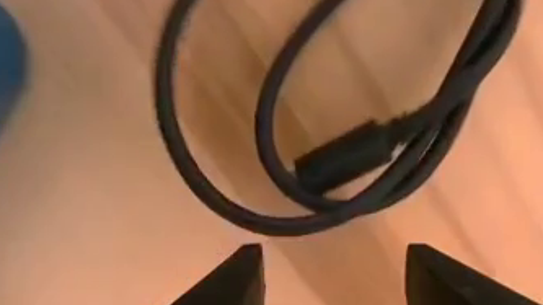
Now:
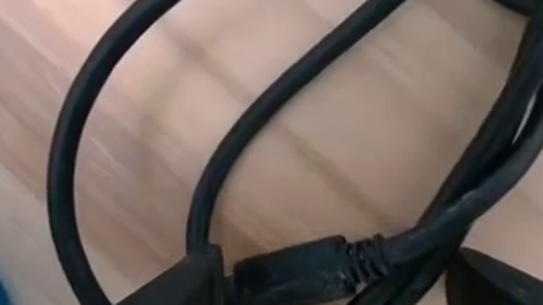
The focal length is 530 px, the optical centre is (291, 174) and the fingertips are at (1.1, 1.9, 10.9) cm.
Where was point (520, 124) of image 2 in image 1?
[493, 26]
